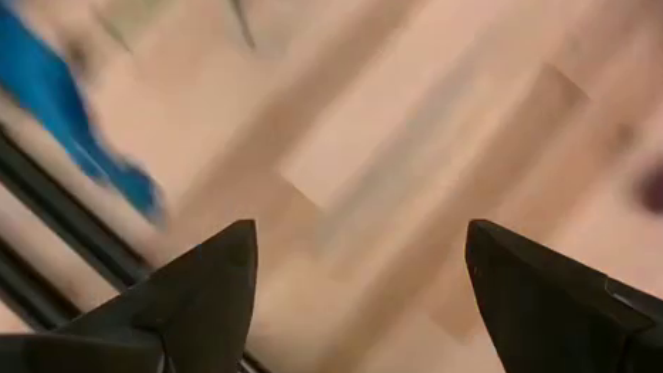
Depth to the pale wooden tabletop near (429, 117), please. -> 329 mm.
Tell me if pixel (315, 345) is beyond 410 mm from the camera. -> Nope.
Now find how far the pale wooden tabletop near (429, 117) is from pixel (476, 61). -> 53 mm.
